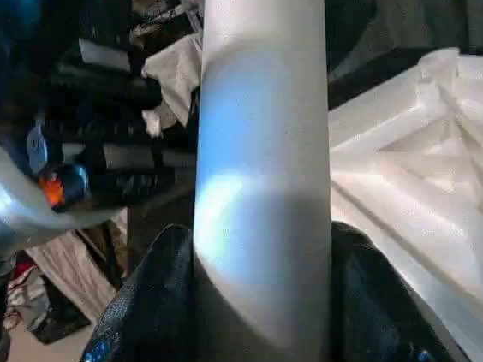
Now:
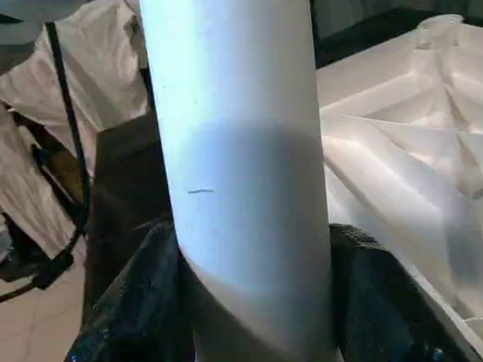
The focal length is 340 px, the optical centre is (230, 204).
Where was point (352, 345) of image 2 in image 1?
on the gripper
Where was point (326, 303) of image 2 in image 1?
on the gripper
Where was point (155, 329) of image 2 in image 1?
on the gripper
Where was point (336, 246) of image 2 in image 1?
on the gripper
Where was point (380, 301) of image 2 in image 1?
on the gripper
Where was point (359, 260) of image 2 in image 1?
on the gripper
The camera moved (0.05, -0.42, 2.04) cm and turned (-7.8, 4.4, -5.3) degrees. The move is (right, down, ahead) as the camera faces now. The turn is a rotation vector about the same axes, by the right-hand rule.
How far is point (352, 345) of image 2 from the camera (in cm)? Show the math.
Match in image 1: it moves with the camera, so can't triangulate
Depth by eye ≈ 7.9 cm
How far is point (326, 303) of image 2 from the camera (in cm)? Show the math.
Match in image 1: it moves with the camera, so can't triangulate
Depth by eye ≈ 8.4 cm
